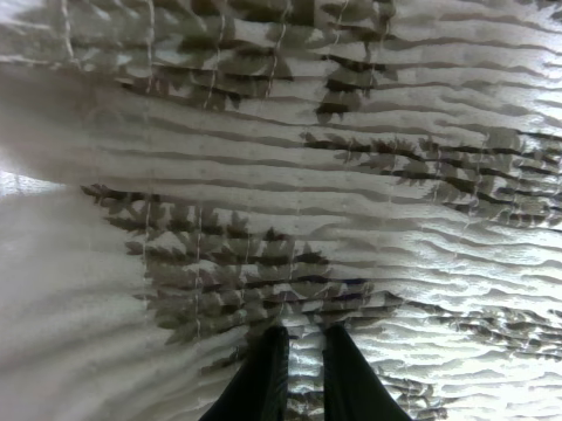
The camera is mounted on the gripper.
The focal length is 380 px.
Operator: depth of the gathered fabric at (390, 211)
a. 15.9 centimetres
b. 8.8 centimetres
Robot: b
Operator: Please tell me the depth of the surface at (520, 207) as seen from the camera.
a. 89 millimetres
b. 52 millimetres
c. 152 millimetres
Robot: a
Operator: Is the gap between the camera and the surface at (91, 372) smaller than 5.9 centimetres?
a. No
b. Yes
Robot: a
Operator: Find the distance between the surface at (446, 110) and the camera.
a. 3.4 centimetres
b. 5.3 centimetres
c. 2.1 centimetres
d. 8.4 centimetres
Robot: d
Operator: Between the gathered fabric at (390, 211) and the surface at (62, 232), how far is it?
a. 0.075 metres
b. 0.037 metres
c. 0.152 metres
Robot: a
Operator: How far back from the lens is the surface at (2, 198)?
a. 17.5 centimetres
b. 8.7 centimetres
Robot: b
